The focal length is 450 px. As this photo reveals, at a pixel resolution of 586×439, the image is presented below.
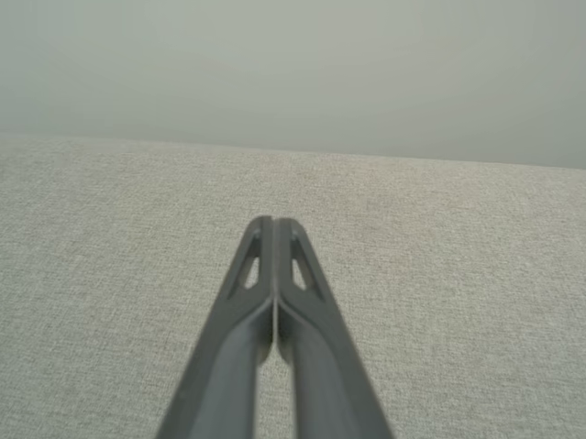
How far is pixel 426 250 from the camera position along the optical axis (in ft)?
1.06

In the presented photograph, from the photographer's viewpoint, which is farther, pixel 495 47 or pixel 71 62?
pixel 71 62

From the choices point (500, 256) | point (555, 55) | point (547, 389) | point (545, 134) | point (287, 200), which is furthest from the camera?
point (545, 134)

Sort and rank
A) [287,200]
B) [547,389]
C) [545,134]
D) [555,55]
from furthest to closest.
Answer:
[545,134] > [555,55] > [287,200] > [547,389]

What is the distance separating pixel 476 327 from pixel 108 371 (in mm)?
208

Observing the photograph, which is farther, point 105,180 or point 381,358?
point 105,180

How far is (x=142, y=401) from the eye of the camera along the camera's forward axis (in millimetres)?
226

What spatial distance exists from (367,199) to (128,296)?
0.20 m

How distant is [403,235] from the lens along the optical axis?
1.101ft

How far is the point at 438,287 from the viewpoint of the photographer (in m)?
0.30

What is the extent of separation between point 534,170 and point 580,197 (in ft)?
0.20

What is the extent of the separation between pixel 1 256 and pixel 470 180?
0.39 m

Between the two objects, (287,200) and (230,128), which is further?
(230,128)

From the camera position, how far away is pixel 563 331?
0.28 meters

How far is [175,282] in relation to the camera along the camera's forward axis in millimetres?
287

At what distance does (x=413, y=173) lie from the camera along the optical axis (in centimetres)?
42.4

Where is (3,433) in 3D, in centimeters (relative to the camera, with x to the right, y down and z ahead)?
(-13.9, 10.3, 21.0)

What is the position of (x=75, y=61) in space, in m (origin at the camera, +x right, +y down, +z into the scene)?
(-0.336, -0.244, 0.655)

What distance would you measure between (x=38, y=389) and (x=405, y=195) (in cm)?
29.5

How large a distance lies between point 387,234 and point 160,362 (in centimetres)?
18.1

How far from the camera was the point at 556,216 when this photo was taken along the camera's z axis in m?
0.37

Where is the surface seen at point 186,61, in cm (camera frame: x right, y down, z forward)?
(-15.5, -23.1, 63.4)

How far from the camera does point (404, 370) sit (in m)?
0.25
